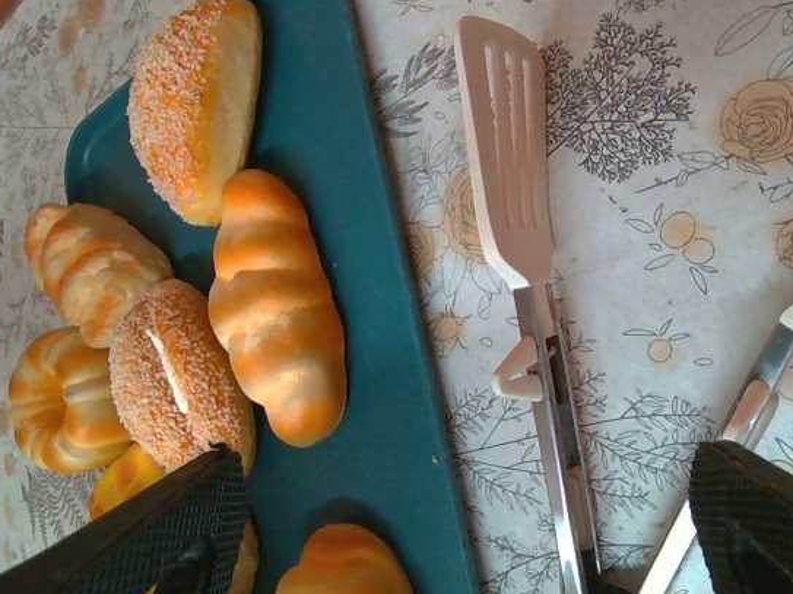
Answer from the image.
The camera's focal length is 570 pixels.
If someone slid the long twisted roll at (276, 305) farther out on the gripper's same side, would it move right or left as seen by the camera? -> Left
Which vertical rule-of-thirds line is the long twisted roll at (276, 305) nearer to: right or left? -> Left
